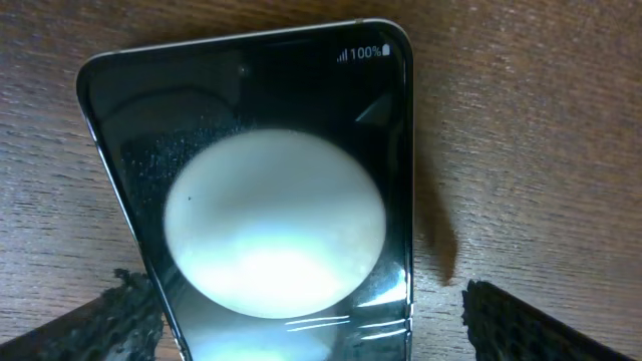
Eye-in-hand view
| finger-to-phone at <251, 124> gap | 2.1 in |
